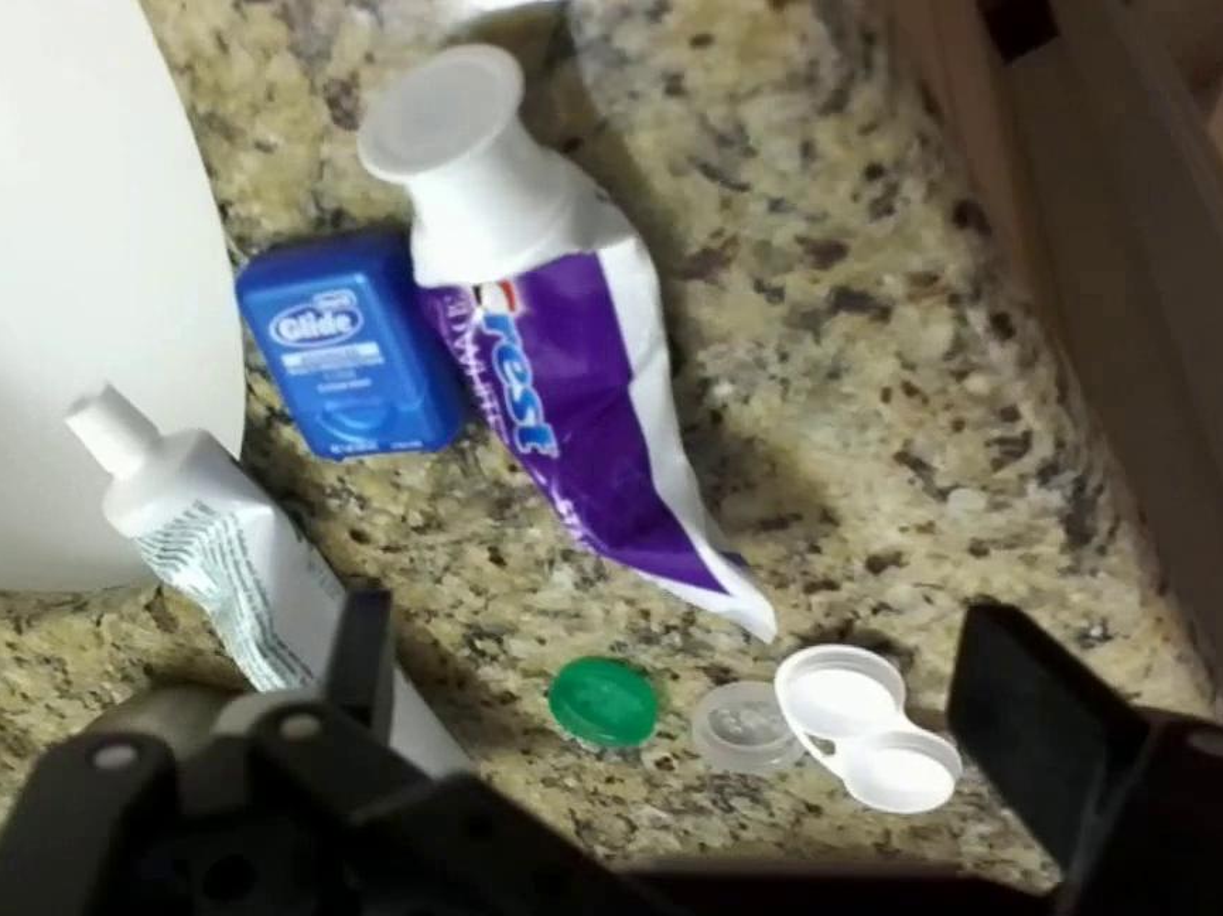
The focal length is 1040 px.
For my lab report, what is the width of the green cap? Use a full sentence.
The real-world width of the green cap is close to 3.4 cm.
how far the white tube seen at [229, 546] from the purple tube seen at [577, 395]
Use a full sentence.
Going straight from the white tube seen at [229, 546] to the purple tube seen at [577, 395] covers 11.1 cm.
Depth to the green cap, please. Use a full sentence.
Measured from the camera, the green cap is 30.9 cm away.
